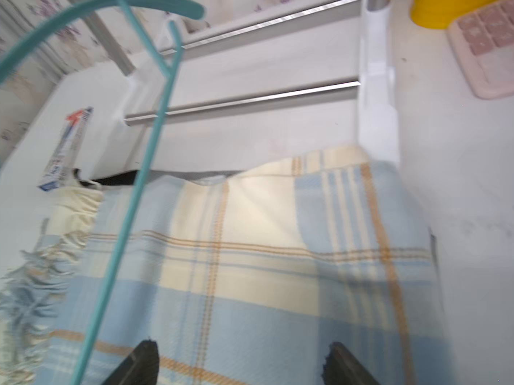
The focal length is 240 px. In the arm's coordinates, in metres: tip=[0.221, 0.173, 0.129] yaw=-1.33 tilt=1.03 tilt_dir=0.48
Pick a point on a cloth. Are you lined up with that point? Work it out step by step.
Cloth: pixel (275, 261)
Going straight down, the gripper lands at: (284, 360)
Gap right in the picture ≈ -0.002 m
Gap up in the picture ≈ 0.067 m
Picture right, in the arm's axes = (cos(yaw), sin(yaw)) = (cos(-1.33), sin(-1.33)) = (0.238, -0.971)
Picture up, in the arm's axes = (-sin(yaw), cos(yaw)) = (0.971, 0.238)
Move = gap right × picture right + gap up × picture up = -0.002 × (0.238, -0.971) + 0.067 × (0.971, 0.238) = (0.065, 0.018) m
Target = tip + move = (0.221, 0.173) + (0.065, 0.018) = (0.286, 0.191) m
Distance to move = √(0.065² + 0.018²) = 0.067 m
Lined up (within 0.02 m)? 0.067 ≥ 0.02, so no
